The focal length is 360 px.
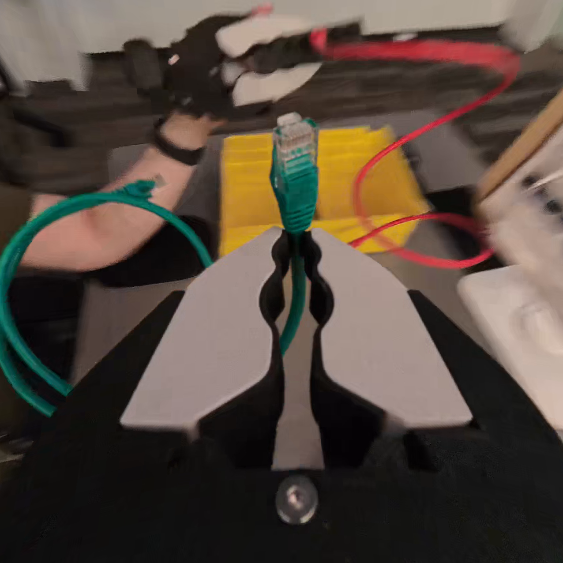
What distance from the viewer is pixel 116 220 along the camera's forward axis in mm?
499

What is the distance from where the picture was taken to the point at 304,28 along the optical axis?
31.8cm

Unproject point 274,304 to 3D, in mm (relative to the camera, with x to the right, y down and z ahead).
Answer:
(-2, 6, 104)

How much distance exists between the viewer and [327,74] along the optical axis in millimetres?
2364

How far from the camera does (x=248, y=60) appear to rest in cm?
36.1

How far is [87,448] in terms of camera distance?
6.5cm

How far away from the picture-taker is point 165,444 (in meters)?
0.065

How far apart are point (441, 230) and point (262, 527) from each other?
0.627 metres

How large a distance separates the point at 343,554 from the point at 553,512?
32 millimetres

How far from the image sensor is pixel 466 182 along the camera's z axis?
66.2 cm

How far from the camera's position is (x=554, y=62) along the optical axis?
8.043ft

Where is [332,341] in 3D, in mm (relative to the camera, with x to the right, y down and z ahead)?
(12, 13, 81)

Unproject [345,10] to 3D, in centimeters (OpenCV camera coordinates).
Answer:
(48.9, -206.3, 247.9)

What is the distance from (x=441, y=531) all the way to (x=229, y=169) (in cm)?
63.9

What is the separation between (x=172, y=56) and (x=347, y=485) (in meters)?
0.405

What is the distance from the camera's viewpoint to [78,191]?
68.61 inches
